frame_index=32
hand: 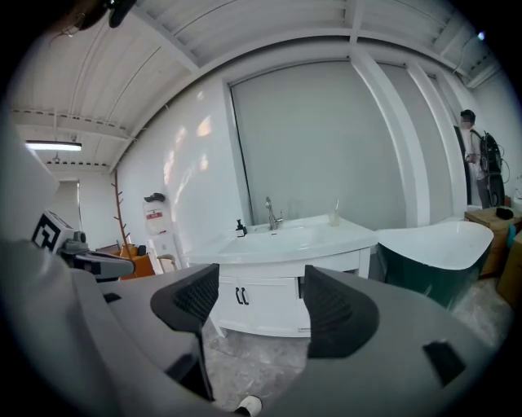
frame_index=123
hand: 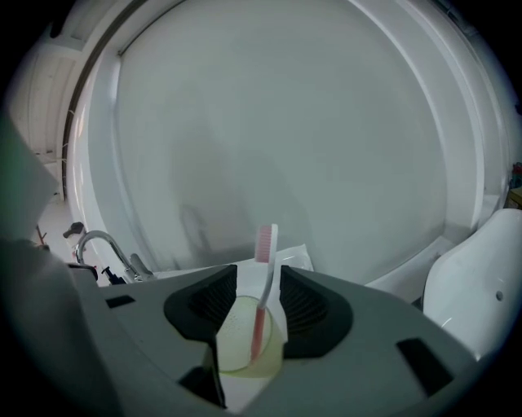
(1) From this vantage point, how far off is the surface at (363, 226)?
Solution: Around 31.9 centimeters
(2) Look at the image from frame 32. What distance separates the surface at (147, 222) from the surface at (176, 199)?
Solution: Around 46.3 centimeters
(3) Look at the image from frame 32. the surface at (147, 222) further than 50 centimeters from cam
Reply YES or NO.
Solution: YES
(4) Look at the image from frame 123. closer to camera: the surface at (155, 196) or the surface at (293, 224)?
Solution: The surface at (293, 224)
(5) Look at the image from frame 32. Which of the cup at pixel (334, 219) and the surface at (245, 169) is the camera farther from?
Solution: The surface at (245, 169)
